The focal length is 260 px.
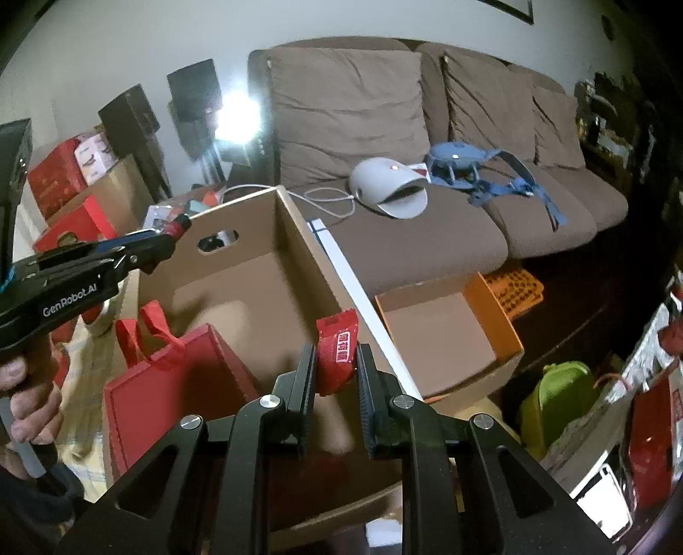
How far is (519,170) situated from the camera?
26.74 inches

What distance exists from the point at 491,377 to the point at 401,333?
0.238 metres

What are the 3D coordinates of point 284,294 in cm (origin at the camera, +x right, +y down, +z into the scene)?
(-6.9, 1.6, 35.5)

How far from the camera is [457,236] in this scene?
1.949 feet

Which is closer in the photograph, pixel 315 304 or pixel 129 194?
pixel 315 304

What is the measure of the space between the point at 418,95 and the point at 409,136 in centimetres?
19.1

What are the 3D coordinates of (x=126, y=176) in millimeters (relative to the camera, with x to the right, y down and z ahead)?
(-747, -381, 663)

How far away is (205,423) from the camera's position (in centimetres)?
6.7

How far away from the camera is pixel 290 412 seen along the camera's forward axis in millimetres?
77

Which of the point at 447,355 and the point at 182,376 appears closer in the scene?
the point at 182,376

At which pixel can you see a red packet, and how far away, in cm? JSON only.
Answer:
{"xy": [336, 354], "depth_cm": 11.8}

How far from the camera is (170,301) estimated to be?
0.363 m

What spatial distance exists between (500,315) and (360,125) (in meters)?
0.680

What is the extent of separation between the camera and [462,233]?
1.966 feet

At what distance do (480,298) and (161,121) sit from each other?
1.358 m

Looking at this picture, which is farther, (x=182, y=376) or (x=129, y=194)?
(x=129, y=194)

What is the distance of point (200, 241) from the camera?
1.220ft

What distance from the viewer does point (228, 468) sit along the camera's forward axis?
0.049m
